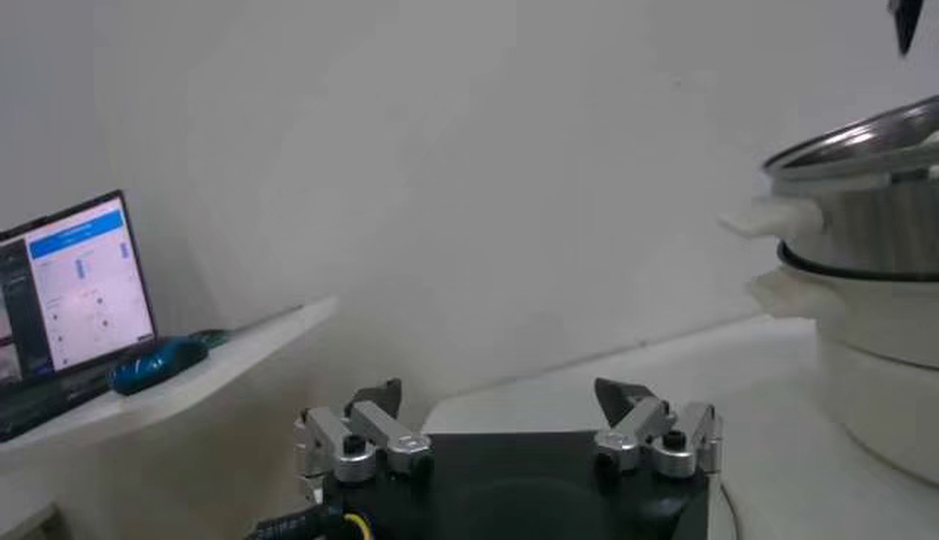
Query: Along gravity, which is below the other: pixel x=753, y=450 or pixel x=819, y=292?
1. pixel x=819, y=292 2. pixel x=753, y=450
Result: 2
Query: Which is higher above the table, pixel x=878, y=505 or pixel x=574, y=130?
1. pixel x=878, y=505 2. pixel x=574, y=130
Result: 2
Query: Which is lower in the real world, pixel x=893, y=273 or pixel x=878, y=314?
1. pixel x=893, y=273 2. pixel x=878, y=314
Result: 2
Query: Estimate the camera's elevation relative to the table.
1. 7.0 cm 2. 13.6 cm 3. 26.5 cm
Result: 3
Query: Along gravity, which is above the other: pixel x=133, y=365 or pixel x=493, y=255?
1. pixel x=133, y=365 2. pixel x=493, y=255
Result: 1
